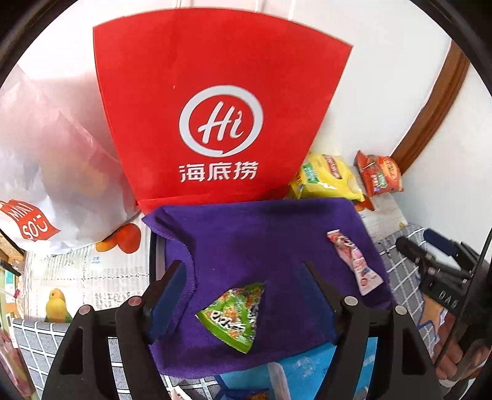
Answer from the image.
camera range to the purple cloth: 25.7 centimetres.
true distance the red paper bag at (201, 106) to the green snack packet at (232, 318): 21.1 centimetres.
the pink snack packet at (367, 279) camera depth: 22.7 centimetres.
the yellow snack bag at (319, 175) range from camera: 31.7 centimetres.
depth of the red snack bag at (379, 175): 37.9 centimetres.
